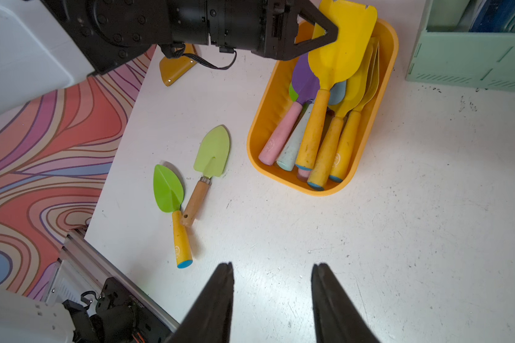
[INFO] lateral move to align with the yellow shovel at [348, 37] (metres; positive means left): -0.090
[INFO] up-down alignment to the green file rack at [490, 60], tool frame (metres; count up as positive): 0.075
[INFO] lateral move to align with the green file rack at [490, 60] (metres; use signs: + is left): -0.245
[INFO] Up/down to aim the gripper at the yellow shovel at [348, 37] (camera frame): up
